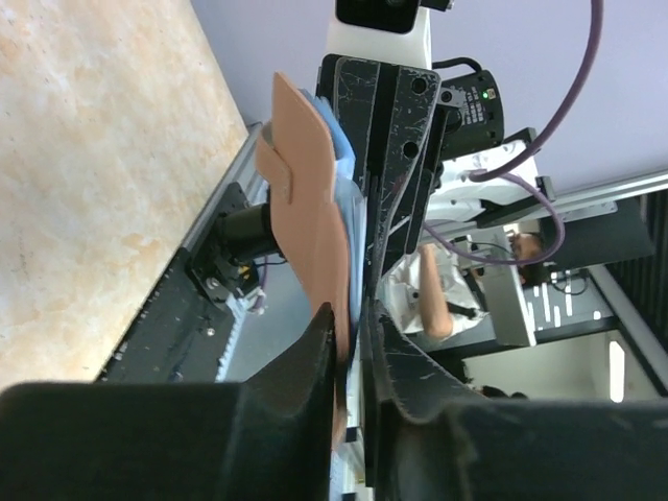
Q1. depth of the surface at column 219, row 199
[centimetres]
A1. 57.4 cm

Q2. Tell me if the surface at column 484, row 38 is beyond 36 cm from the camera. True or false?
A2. true

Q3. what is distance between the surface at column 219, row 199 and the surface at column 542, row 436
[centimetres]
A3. 56.6 cm

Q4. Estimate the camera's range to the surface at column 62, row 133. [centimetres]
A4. 35.2 cm

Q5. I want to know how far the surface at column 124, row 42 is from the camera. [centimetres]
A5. 45.9 cm

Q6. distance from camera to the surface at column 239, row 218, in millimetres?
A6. 530 mm

